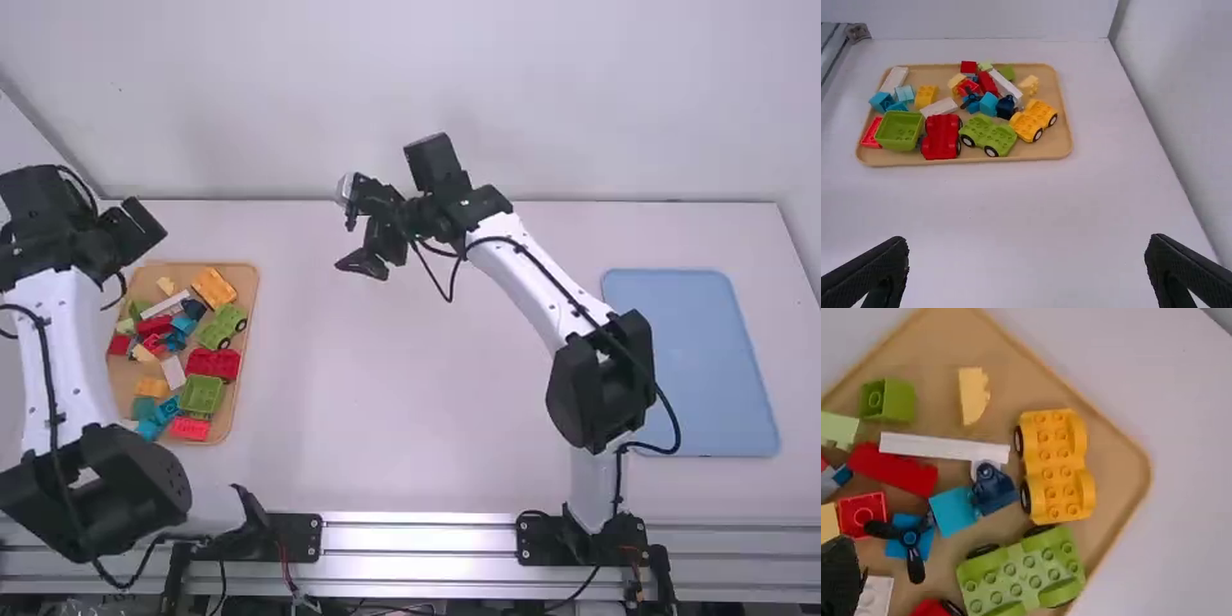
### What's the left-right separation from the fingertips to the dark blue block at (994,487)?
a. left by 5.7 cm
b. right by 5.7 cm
a.

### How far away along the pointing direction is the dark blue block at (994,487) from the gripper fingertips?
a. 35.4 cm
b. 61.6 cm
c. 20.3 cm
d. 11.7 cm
c.

